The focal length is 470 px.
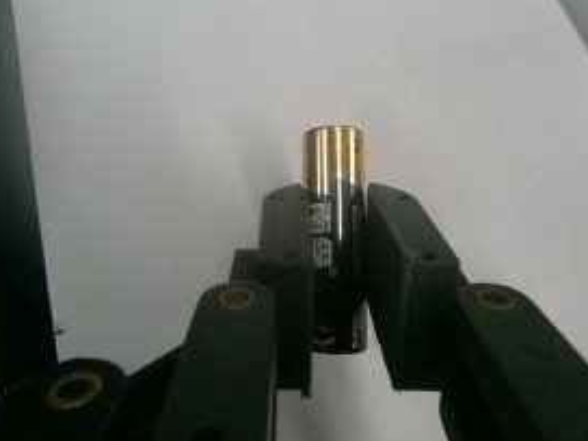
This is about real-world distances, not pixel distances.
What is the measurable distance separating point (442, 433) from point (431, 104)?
0.10 meters

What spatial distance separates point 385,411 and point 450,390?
0.07 meters

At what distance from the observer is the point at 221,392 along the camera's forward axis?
5.4 cm

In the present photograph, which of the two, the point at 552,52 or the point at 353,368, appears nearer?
the point at 353,368

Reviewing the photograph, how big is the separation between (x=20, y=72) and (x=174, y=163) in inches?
2.74

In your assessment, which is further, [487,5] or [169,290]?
[487,5]

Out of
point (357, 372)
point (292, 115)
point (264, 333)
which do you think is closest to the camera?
point (264, 333)

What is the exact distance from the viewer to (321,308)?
0.10m

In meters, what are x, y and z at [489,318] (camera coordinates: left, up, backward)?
(-0.028, -0.014, -0.067)

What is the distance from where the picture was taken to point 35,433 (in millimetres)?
51

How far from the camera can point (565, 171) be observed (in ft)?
0.50

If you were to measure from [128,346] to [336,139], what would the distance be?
0.303 feet

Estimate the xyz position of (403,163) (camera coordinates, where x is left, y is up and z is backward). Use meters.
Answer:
(-0.036, 0.019, -0.155)

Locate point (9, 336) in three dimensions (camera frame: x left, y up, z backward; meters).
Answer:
(0.092, -0.037, -0.151)

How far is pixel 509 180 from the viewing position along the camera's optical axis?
0.15m

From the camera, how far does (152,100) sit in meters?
0.16

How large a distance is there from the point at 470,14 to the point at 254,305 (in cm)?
14.9

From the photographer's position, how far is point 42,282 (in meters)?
0.16

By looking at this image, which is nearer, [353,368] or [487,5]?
[353,368]

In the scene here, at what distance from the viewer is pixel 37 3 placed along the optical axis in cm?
17.4

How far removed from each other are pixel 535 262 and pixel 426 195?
0.04 meters

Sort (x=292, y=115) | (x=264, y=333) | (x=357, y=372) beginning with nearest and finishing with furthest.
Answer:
(x=264, y=333)
(x=357, y=372)
(x=292, y=115)

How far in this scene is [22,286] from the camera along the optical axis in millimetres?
161
